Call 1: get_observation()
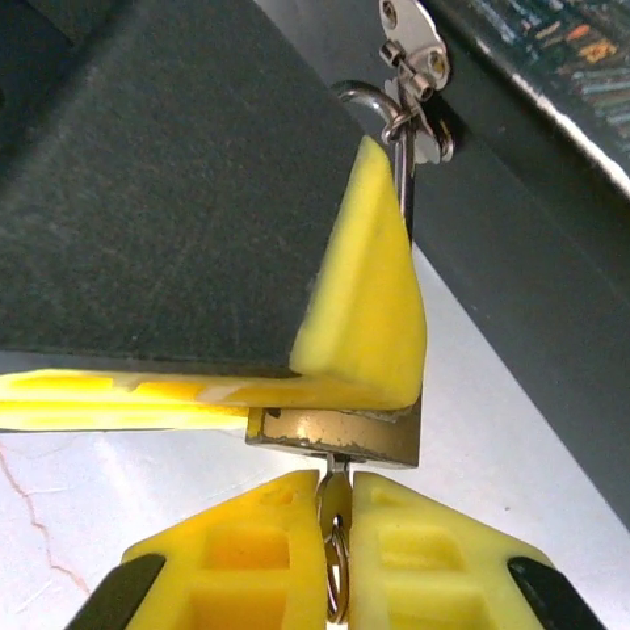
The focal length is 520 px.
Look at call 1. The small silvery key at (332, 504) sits 8.0 centimetres from the camera.
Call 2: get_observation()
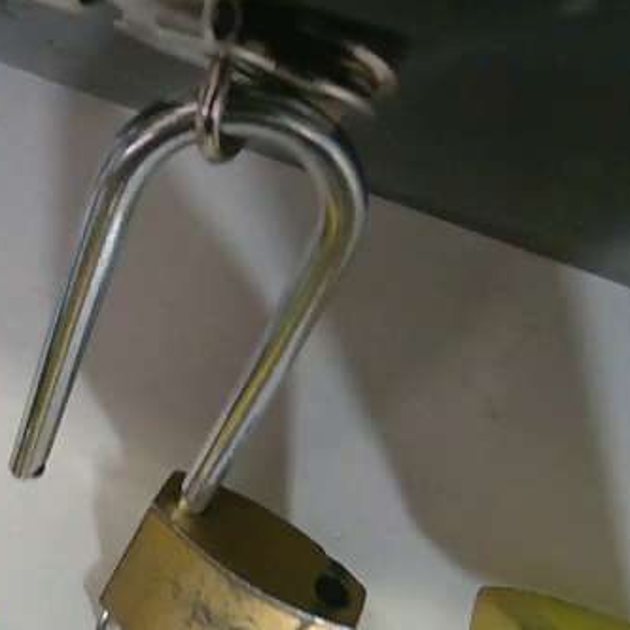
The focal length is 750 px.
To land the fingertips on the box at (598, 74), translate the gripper 2.2 centimetres right, 6.8 centimetres up and 2.1 centimetres back.
